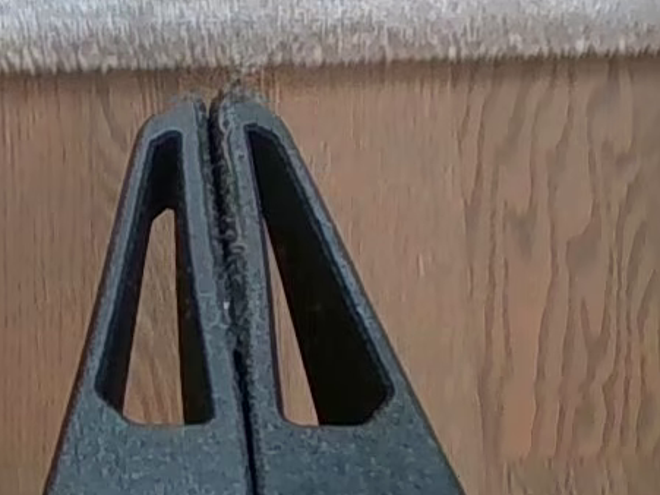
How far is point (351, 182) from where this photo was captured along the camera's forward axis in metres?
0.662

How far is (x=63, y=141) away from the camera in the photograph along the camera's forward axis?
24.99 inches

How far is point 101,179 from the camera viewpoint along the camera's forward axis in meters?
0.635

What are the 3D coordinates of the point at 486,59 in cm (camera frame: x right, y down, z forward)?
(10.5, -13.3, 68.7)

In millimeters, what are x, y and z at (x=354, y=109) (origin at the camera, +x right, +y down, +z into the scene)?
(14, -96, 669)

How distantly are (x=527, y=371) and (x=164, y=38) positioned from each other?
33.0 centimetres

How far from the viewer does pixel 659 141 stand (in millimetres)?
703

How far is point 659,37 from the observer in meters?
0.707

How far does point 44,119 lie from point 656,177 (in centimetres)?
42.3

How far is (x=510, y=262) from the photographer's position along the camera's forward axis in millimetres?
673

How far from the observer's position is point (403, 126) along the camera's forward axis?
672mm

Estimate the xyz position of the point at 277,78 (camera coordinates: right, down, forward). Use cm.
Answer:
(-3.9, -11.7, 65.5)

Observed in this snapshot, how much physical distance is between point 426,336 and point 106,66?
0.284 metres

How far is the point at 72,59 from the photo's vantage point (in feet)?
2.077

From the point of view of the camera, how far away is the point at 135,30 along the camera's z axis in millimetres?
642
